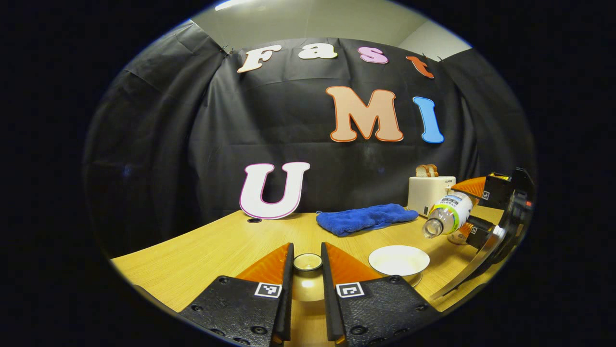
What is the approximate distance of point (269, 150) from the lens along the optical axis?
0.655 metres

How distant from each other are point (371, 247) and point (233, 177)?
60.2 centimetres

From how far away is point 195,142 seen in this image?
509 millimetres

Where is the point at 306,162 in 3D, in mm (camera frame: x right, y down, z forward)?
(-5, -65, 650)

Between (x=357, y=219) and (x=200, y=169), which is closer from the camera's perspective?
(x=357, y=219)

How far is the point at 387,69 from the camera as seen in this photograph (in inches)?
24.55

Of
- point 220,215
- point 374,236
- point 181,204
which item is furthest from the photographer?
point 220,215

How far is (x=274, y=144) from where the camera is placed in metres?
0.650

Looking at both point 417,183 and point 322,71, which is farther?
point 322,71

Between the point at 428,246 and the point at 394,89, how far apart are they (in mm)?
850

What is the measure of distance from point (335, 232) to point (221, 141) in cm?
62.2

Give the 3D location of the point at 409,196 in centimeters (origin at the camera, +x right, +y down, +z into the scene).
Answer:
(44.7, 10.3, 56.6)

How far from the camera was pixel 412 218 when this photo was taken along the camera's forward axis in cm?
39.9

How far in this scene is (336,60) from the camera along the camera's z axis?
0.634m

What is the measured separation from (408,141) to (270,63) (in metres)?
0.892

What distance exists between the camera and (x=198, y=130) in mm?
511

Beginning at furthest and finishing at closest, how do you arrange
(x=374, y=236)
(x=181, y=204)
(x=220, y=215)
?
(x=220, y=215) → (x=181, y=204) → (x=374, y=236)

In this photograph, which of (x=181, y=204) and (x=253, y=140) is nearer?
(x=181, y=204)

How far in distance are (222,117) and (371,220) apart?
30.21 inches

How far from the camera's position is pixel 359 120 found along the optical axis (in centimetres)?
63.1

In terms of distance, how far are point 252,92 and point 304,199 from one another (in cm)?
65.2

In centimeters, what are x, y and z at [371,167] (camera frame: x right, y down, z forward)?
(28.4, -4.3, 63.9)

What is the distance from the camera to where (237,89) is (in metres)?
0.630
